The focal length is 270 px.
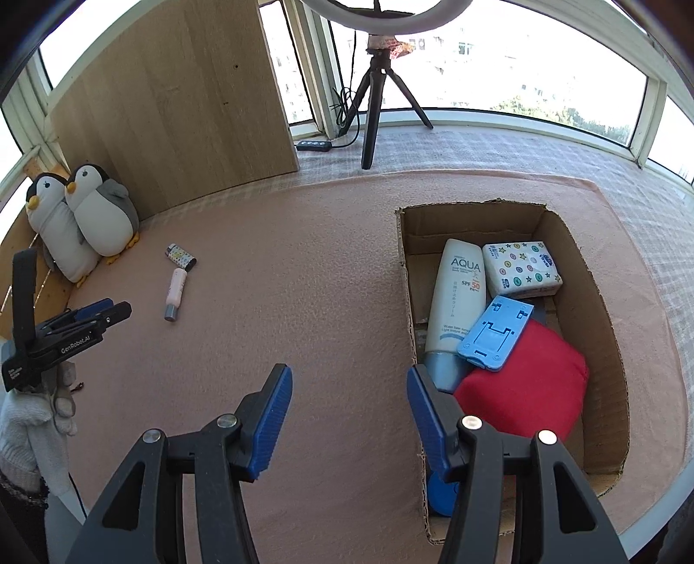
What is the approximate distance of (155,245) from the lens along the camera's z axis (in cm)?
37.8

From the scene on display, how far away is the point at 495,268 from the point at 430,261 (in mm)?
69

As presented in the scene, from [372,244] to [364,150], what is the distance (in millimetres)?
175

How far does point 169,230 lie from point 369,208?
1.153 feet

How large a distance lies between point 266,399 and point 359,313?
0.167 metres

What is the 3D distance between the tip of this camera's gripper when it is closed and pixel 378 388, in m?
0.093

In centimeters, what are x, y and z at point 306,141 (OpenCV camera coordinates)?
(-7.9, -29.8, 43.0)

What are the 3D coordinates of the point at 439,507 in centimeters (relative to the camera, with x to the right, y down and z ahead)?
(6.4, 14.5, 13.9)

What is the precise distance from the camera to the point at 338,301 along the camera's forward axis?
260 millimetres

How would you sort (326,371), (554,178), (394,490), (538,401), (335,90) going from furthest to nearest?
1. (335,90)
2. (554,178)
3. (326,371)
4. (394,490)
5. (538,401)

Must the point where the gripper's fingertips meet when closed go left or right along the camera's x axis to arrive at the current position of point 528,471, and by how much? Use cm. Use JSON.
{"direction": "right", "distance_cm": 5.5}

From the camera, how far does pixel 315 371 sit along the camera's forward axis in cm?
22.8

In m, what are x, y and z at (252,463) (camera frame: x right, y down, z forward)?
(-0.027, 0.046, 0.063)

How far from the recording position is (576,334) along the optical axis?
0.176 metres

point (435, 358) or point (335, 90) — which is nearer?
point (435, 358)

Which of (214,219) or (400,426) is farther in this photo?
(214,219)

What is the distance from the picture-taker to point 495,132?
0.398m

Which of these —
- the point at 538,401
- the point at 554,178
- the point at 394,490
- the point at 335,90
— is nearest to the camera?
the point at 538,401

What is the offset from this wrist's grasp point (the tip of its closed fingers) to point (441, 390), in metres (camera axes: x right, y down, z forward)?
(0.065, 0.027, 0.046)

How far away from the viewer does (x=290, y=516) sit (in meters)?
0.165

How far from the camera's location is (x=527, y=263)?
20.3 cm

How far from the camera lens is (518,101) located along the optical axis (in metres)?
0.371

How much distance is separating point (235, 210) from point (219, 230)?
0.041 metres

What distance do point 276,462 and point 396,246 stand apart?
0.799 ft

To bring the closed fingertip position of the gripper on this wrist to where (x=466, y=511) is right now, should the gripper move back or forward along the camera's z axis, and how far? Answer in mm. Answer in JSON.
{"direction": "back", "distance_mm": 88}

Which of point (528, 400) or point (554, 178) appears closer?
point (528, 400)

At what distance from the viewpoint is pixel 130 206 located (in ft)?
1.231
